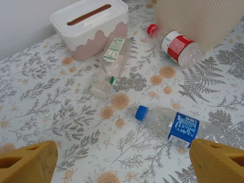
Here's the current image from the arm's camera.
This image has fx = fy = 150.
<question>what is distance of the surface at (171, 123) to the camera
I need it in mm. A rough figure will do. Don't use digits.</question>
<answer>Two hundred sixty-six millimetres.</answer>
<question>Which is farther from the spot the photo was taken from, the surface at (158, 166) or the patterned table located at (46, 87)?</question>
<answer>The patterned table located at (46, 87).</answer>
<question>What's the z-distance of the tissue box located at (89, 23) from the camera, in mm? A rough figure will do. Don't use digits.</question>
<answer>Three hundred sixty-eight millimetres.</answer>
